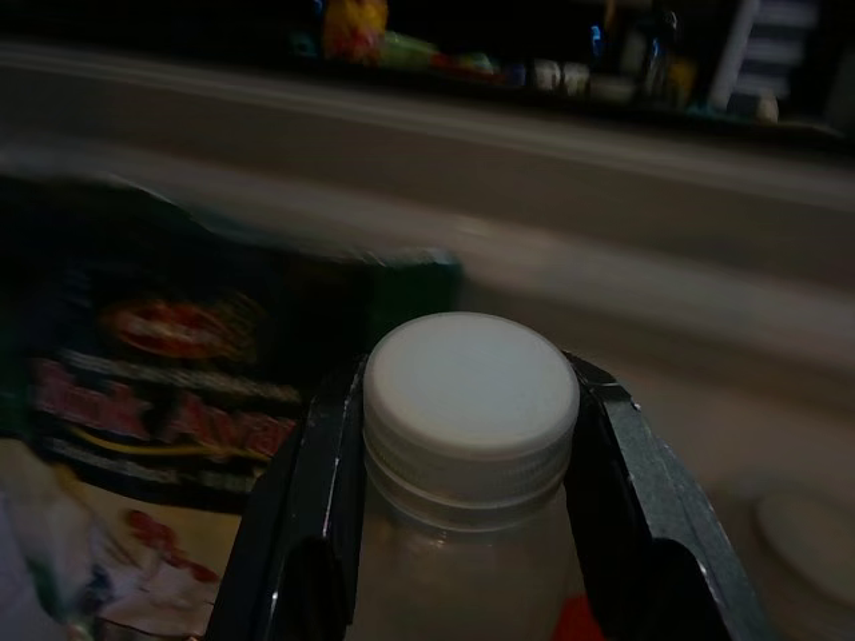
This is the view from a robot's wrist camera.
the white cap at (473, 397) width, estimated: 1.2 inches
the bottle at (468, 557) depth from viewpoint: 3.3 inches
